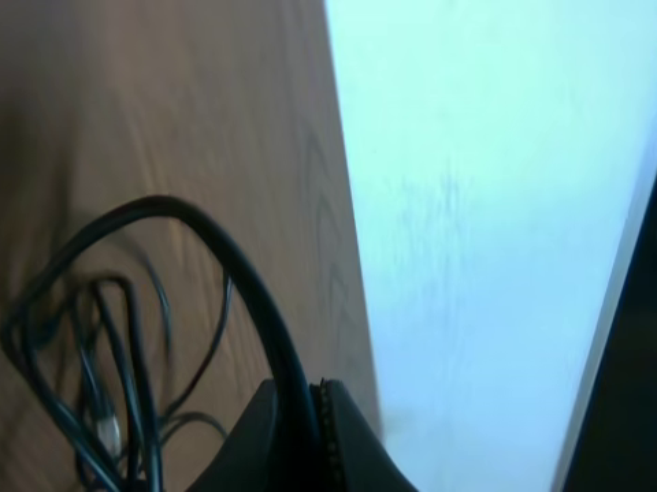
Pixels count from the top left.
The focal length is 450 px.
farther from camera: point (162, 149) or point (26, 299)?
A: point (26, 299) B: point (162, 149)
B: point (162, 149)
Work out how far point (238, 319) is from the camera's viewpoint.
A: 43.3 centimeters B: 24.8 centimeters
A: 43.3 centimeters
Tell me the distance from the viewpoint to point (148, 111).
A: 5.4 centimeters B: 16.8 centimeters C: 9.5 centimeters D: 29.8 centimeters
D: 29.8 centimeters
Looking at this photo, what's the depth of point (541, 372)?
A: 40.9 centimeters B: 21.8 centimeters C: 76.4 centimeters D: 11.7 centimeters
C: 76.4 centimeters
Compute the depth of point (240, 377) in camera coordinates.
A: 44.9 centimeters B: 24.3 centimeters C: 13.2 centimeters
A: 44.9 centimeters
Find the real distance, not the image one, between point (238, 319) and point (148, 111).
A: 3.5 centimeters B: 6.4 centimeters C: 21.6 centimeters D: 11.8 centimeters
C: 21.6 centimeters
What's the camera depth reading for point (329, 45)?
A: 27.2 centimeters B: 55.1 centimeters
B: 55.1 centimeters
